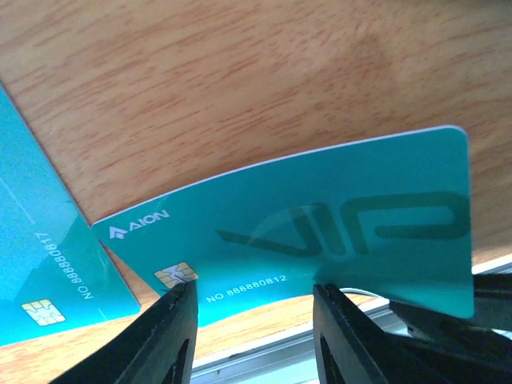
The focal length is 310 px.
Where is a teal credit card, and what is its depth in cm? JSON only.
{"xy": [369, 215], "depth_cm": 8.4}
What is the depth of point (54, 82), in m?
0.061
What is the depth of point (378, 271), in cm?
9.4
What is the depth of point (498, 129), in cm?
8.0
